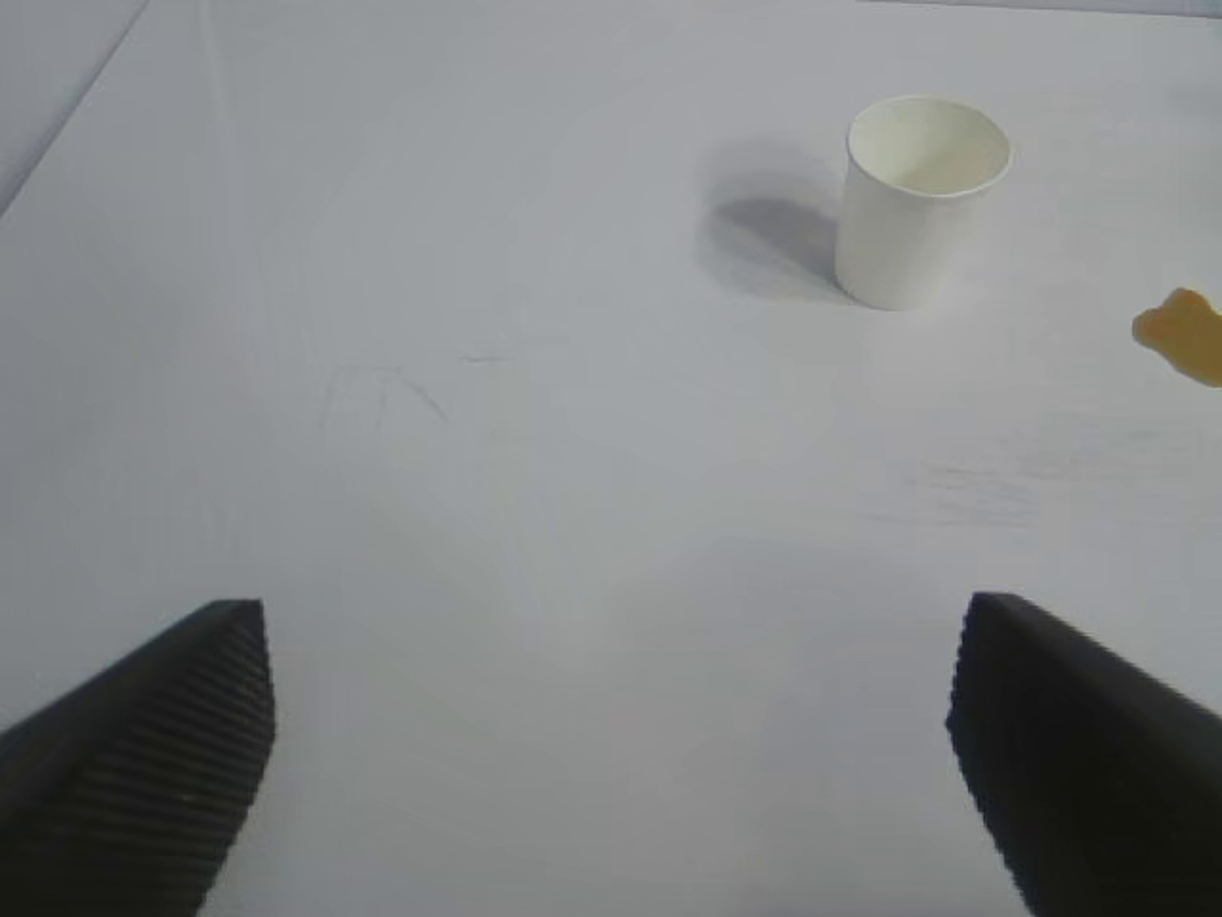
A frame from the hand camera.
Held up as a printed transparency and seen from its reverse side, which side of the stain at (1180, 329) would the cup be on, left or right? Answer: right
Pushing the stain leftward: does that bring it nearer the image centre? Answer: yes
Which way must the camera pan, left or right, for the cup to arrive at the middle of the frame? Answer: right
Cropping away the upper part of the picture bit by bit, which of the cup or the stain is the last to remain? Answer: the stain
